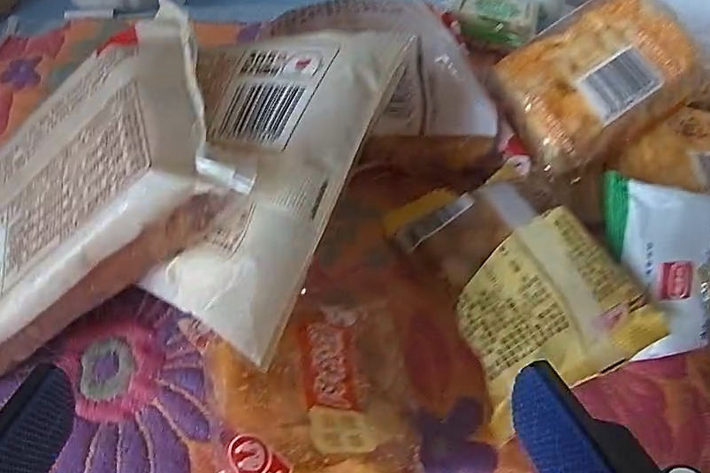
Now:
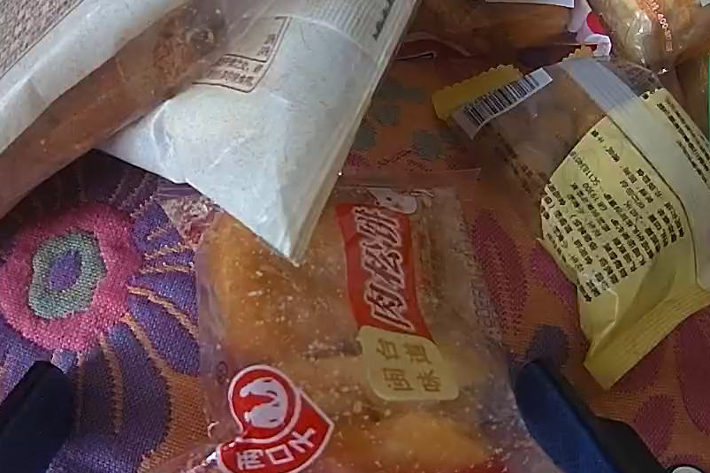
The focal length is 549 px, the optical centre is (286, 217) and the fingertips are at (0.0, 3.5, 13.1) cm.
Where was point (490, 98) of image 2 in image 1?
[425, 220]
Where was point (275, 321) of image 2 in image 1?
[256, 405]
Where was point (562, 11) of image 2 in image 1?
[486, 139]
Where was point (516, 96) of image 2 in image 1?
[445, 219]
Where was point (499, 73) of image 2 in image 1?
[433, 197]
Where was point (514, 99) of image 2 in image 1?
[443, 221]
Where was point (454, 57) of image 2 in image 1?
[404, 177]
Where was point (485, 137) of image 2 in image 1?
[420, 253]
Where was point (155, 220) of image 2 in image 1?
[172, 330]
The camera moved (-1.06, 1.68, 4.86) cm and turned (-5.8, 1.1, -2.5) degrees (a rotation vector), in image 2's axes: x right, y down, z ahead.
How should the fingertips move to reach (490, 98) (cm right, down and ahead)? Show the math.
In image 1: (425, 220)
Lens distortion: too large to triangulate
Depth by eye ≈ 14.5 cm
Right of the camera ≈ 5.8 cm
Down from the camera ≈ -3.4 cm
Offset = (right, down, depth) - fingertips = (5.8, -3.4, 14.5) - (0.0, 3.5, 13.1) = (5.8, -6.9, 1.4) cm
Between the fingers? no
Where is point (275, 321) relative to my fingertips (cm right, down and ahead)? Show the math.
In image 1: (256, 405)
Lens distortion: too large to triangulate
Depth by eye ≈ 9.4 cm
Right of the camera = (x - centre x) × depth / focal length = (275 - 286) × 9.4 / 549 = -0.2 cm
Down from the camera = (y - centre y) × depth / focal length = (321 - 217) × 9.4 / 549 = 1.8 cm
Offset = (right, down, depth) - fingertips = (-0.2, 1.8, 9.4) - (0.0, 3.5, 13.1) = (-0.2, -1.7, -3.7) cm
Between the fingers? no
